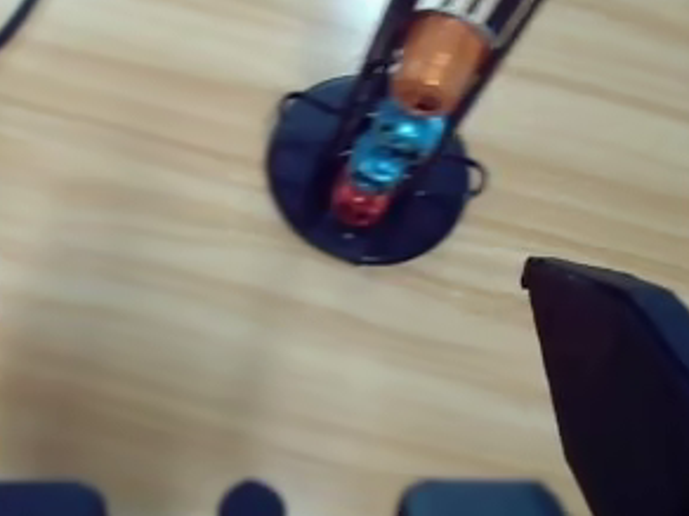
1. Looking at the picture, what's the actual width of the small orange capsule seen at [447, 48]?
2.7 cm
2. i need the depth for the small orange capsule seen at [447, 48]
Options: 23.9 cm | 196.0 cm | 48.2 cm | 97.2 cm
23.9 cm
